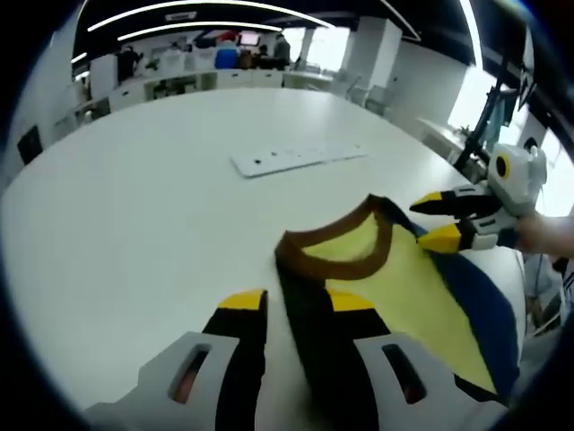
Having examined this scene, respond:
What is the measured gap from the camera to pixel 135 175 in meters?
0.20

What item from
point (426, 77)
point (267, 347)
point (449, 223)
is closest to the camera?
point (267, 347)

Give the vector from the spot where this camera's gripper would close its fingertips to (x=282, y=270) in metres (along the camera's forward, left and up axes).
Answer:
(0.022, 0.008, 0.003)

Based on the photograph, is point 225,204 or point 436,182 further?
point 436,182

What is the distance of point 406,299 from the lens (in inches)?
5.55

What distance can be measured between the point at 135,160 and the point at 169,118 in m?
0.20

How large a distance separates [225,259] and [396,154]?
17.89 inches

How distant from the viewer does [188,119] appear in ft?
1.14

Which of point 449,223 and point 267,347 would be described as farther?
point 449,223

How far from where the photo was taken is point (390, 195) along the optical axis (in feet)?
0.89

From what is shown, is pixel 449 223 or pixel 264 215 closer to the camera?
pixel 264 215

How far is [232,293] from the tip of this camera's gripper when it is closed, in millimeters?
47

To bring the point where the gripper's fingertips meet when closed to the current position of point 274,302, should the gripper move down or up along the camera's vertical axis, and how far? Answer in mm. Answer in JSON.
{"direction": "down", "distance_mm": 19}

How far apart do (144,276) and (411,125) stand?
204.48 inches

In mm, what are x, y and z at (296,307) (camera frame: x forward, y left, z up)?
(125, -1, -70)

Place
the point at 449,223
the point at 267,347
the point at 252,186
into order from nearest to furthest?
the point at 267,347 → the point at 252,186 → the point at 449,223

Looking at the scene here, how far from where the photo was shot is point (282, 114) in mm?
449

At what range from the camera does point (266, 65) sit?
5.978ft

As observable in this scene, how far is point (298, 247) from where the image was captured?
16.5 centimetres

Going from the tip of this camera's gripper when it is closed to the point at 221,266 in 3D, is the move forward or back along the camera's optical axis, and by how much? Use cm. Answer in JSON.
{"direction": "forward", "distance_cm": 2.0}

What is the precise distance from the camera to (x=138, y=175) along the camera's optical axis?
0.20m

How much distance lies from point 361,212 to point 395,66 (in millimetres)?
5388

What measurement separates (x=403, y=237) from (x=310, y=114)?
1.430ft

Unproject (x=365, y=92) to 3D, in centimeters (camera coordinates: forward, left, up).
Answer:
(274.7, -125.6, 210.8)

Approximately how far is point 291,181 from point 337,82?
7.318 feet

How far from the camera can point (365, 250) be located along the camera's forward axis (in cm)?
17.8

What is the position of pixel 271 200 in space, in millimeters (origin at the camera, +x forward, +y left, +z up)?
(211, 26, 11)
